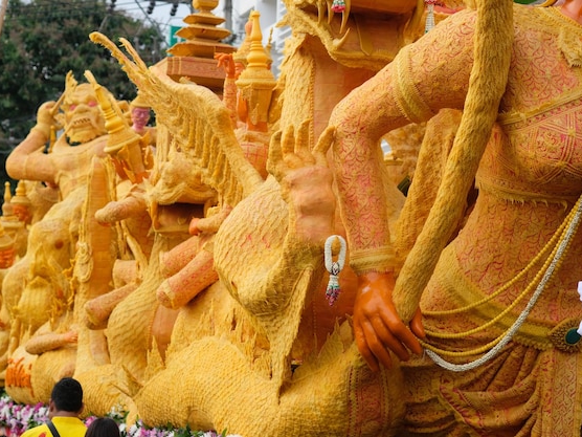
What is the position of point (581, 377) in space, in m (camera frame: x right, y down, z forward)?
(0.95, 0.52, 3.66)

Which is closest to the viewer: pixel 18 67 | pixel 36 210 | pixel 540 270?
pixel 540 270

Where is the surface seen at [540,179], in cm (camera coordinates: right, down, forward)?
(78, -12, 346)

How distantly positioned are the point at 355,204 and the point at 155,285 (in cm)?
247

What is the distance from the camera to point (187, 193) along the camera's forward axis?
18.7ft

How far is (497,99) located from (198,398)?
2064 mm

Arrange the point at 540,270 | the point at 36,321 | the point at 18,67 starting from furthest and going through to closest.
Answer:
the point at 18,67 > the point at 36,321 > the point at 540,270

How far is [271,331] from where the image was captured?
419 centimetres

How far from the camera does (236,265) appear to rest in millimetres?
4347

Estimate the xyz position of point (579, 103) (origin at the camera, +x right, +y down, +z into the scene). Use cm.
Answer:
(88, -35, 341)

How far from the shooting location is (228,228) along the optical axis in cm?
447

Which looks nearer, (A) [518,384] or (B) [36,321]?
(A) [518,384]

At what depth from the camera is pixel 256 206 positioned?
437 cm

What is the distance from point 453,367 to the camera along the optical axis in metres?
3.73

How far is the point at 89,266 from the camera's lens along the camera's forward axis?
23.0 feet

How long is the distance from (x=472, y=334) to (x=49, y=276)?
4.98 meters

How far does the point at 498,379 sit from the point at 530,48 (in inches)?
43.8

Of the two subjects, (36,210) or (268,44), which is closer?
(268,44)

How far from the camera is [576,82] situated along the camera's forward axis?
11.3 ft

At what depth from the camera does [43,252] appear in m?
8.21

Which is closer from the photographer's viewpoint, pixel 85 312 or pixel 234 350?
pixel 234 350

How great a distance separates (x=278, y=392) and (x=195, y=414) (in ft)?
2.68

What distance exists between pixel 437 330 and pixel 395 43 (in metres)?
1.20
